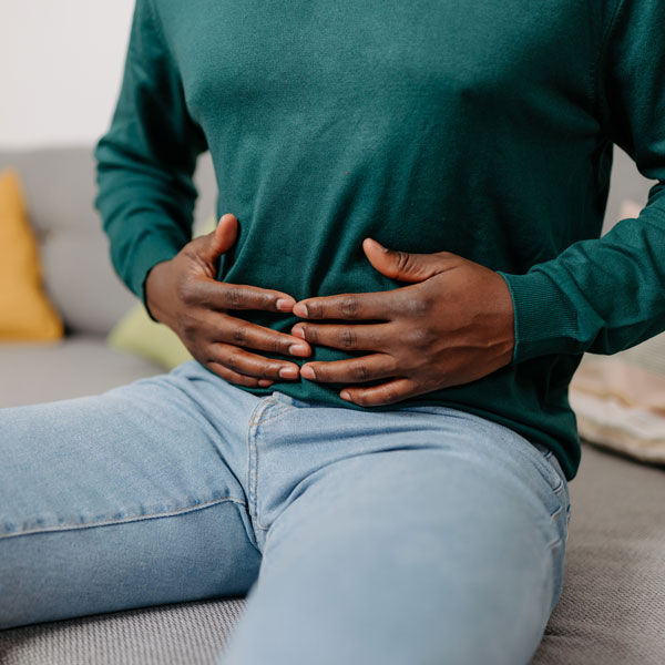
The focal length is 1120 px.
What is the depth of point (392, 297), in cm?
93.6
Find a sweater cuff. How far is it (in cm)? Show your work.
Position in the image: (541, 316)
Opposite edges: (528, 273), (551, 353)
Span in pixels = sqrt((551 - 528)^2 + (353 - 273)^2) = 83 px
Real span: about 7.0 cm
Distance = focal length * real span / span in pixels = 1120 * 7.0 / 83 = 94.5 cm
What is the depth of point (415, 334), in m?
0.928
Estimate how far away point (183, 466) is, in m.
0.978
